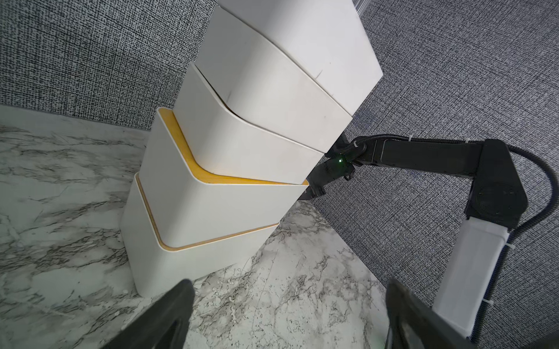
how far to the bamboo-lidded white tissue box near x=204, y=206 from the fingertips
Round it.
13 cm

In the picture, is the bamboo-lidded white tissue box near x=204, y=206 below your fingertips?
no

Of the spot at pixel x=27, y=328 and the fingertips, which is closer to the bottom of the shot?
the spot at pixel x=27, y=328

